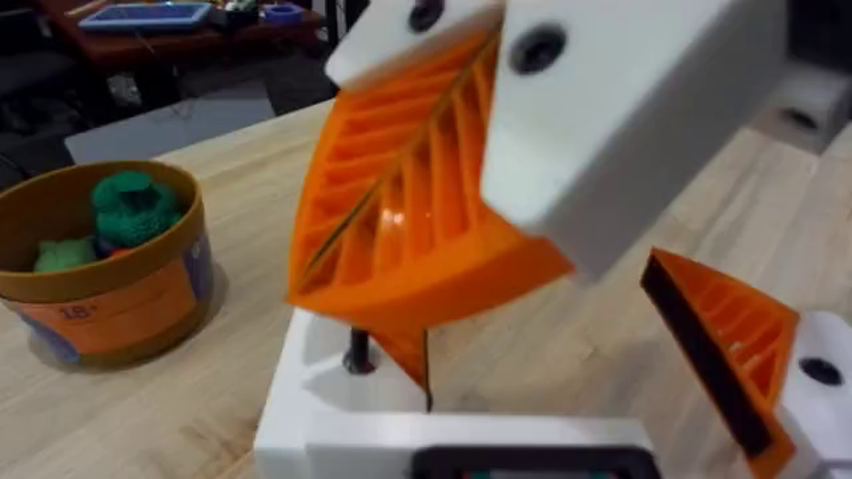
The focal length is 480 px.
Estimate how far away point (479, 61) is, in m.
0.12
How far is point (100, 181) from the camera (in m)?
0.36
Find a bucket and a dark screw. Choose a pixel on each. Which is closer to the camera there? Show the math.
Bucket: pixel (113, 308), depth ≈ 30.5 cm
Dark screw: pixel (539, 47), depth ≈ 10.2 cm
Compare the depths: 10.2 < 30.5
Closer: dark screw
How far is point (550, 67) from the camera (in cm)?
9.7
